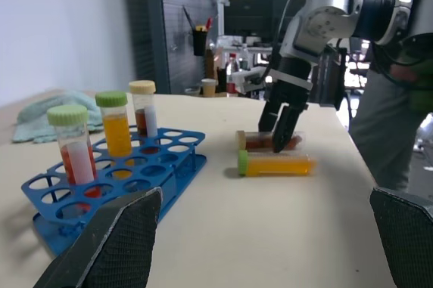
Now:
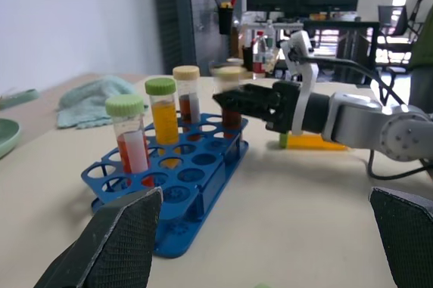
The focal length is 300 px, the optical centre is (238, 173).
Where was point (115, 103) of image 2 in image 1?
[57, 113]
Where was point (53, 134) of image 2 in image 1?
[6, 148]
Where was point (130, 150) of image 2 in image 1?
[74, 161]
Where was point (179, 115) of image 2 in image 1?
[135, 129]
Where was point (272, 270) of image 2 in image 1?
[212, 281]
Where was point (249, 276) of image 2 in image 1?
[188, 287]
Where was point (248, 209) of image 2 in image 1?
[197, 220]
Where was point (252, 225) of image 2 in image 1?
[199, 237]
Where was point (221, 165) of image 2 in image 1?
[171, 177]
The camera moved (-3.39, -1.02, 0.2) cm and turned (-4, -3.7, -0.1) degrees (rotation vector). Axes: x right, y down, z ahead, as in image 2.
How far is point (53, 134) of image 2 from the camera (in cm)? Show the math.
In image 1: (6, 148)
Lens distortion: too large to triangulate
Depth by eye ≈ 50.5 cm
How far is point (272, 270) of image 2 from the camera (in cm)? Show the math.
In image 1: (212, 281)
Lens distortion: small
With the camera's turn undone = (212, 281) rotated by (4, 3.7, 0.1) degrees = (232, 258)
Parallax in x = 232 − 272 = -40 px
Pixels from centre = 232 − 238 = -6 px
Depth = (focal length × move right − pixels from centre × move ahead) ÷ parallax = (300 × (-3.39) − (-6) × 0.2) ÷ (-40) = (-1017 − (-1.2)) ÷ (-40) = -1015.8 ÷ (-40) = 25.4 cm
